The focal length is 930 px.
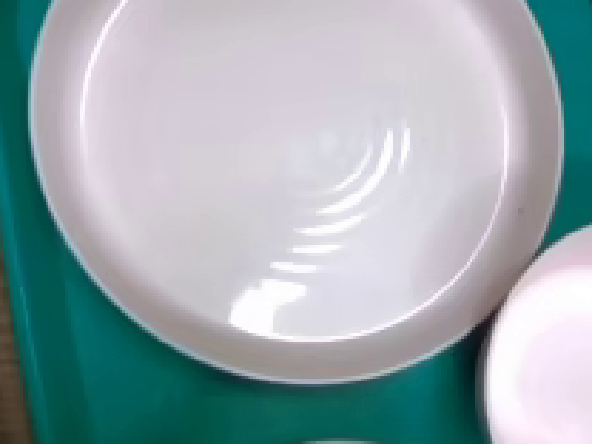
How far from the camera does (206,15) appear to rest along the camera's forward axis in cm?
34.7

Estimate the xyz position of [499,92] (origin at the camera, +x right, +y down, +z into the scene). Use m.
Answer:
(0.079, -0.050, 0.355)

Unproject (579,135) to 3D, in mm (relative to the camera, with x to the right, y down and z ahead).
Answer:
(114, -35, 365)

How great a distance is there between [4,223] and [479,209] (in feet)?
0.55

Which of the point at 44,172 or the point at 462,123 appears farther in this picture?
the point at 462,123

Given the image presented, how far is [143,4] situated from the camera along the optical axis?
1.122 ft

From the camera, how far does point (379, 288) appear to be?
0.34 m

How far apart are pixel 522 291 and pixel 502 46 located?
3.81 inches

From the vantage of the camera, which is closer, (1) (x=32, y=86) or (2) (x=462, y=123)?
(1) (x=32, y=86)

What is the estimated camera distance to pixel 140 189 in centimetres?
33.7

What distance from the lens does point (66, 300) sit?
13.16 inches

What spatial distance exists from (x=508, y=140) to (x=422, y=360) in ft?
0.31

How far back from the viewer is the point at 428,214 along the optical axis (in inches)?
13.67

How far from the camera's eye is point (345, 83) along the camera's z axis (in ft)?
1.16

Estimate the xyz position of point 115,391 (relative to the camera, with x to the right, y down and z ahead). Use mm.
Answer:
(-61, 59, 330)

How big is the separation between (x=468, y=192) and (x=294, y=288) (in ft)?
0.25

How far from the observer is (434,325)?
0.33 m

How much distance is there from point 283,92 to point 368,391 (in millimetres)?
113

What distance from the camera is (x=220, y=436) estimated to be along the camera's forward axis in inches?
13.02

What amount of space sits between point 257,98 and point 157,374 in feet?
0.34
